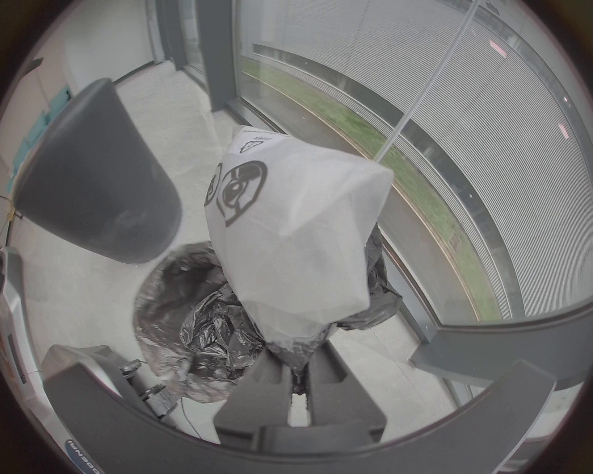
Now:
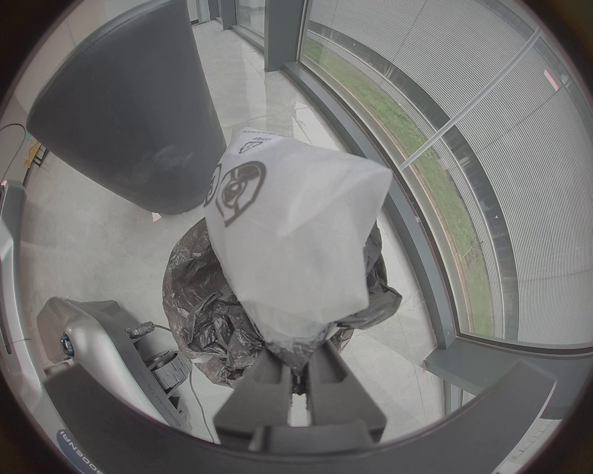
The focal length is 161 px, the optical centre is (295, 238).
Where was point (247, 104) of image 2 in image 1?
[197, 150]
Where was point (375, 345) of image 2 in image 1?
[349, 354]
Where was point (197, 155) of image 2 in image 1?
[150, 213]
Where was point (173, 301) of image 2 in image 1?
[138, 334]
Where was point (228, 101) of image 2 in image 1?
[180, 149]
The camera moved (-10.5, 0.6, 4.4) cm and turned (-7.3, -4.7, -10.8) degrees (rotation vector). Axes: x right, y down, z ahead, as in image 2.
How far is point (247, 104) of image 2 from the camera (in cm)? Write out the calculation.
Match in image 1: (197, 150)
Lens distortion: too large to triangulate
Depth: about 51.1 cm
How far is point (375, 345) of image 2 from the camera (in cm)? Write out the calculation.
Match in image 1: (349, 354)
Lens distortion: too large to triangulate
Depth: about 38.9 cm
